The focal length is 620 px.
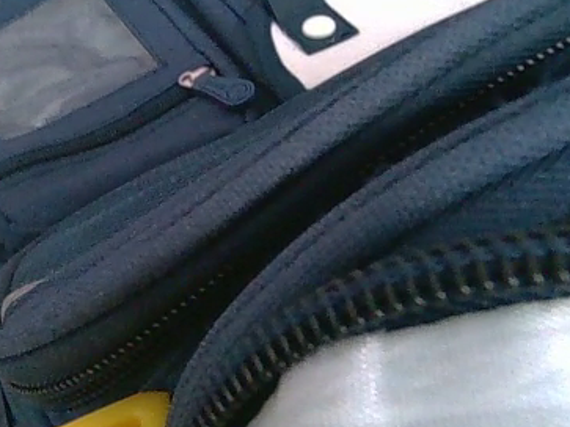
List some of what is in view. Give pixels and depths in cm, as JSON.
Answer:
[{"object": "student bag", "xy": [112, 137], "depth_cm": 25.1}]

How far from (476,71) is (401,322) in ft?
0.121

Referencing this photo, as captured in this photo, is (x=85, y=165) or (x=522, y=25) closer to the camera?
(x=522, y=25)

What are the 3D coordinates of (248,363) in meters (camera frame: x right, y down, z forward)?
(-0.004, 0.016, 0.066)

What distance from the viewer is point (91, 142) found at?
0.820 ft

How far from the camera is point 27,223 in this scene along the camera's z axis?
0.233 meters

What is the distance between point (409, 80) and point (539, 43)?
1.6 cm

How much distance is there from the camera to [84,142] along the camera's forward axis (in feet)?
0.818

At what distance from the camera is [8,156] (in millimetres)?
247

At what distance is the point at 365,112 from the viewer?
83 millimetres

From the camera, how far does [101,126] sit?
252 millimetres

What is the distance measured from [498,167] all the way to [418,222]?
0.41 inches

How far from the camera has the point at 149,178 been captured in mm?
233

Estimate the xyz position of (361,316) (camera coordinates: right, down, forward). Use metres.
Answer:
(0.007, 0.010, 0.063)

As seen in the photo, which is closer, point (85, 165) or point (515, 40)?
point (515, 40)

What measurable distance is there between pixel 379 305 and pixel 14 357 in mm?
59

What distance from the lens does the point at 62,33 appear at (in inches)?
11.15
